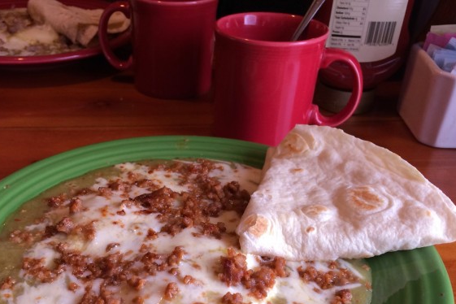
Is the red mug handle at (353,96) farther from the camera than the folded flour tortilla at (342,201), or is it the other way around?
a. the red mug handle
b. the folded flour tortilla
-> a
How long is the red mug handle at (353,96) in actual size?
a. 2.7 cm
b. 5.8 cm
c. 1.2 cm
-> b
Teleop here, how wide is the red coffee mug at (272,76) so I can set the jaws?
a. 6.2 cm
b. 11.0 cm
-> b
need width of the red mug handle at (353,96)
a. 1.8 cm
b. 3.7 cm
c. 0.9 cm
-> b
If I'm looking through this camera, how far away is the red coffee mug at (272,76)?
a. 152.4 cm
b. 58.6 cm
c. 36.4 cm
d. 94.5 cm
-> b
